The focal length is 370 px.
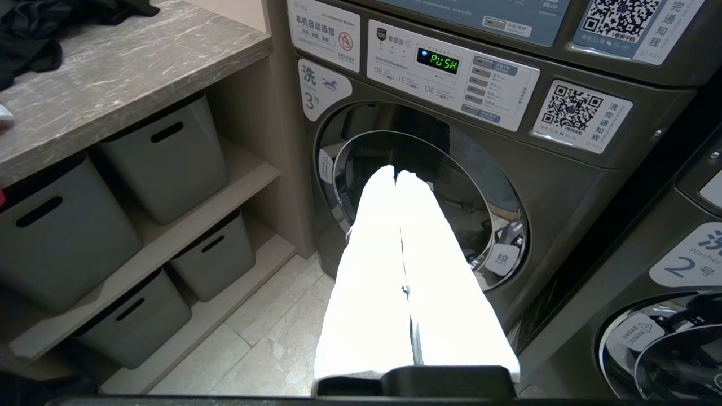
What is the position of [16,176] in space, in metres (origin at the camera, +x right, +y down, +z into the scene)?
(-0.516, -0.046, 0.544)

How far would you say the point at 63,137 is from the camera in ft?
1.866

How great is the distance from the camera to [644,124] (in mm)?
467

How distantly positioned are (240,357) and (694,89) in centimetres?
126.9

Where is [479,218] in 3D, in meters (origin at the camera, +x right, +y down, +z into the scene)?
(0.237, 0.023, 0.739)

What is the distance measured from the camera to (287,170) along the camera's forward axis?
1.094m

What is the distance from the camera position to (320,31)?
0.673 m

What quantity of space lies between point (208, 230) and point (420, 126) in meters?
0.746

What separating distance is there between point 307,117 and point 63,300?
27.00 inches

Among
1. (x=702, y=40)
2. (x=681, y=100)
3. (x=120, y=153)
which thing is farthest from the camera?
(x=120, y=153)

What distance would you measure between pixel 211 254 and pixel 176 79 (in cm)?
61.9

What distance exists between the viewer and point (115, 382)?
3.576 feet

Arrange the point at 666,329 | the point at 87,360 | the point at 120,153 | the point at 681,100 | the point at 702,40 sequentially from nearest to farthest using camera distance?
the point at 702,40, the point at 681,100, the point at 666,329, the point at 120,153, the point at 87,360

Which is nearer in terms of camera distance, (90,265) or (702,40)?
(702,40)

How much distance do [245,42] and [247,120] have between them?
320 millimetres

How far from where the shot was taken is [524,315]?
35.62 inches

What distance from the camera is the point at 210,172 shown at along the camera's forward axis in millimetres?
985

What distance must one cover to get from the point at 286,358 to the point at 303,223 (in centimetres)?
45.0

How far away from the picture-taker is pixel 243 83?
95.1 centimetres

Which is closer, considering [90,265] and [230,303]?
[90,265]

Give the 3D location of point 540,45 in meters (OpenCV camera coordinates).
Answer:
(0.227, -0.205, 0.465)

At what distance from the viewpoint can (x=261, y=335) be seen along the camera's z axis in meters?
1.250
